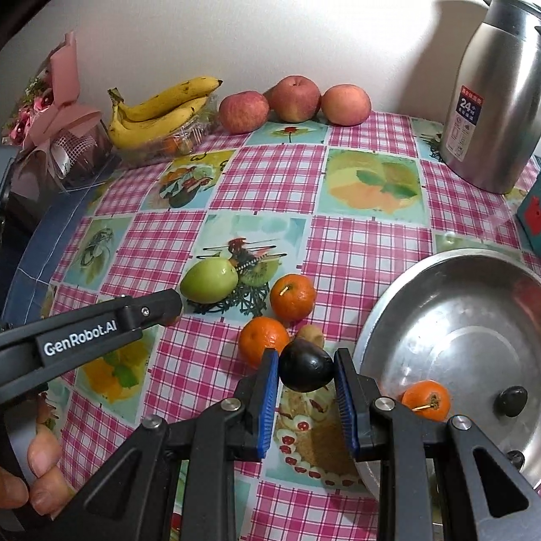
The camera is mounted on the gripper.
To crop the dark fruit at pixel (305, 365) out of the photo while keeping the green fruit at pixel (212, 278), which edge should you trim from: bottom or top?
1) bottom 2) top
1
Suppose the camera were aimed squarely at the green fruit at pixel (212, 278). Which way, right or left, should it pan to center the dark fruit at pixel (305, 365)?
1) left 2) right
2
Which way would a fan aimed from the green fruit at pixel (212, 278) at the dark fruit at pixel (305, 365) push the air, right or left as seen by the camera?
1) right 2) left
1
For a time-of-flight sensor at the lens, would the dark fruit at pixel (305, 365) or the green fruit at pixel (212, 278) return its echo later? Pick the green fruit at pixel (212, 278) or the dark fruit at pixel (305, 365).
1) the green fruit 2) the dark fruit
1
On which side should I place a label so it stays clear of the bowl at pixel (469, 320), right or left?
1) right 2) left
2
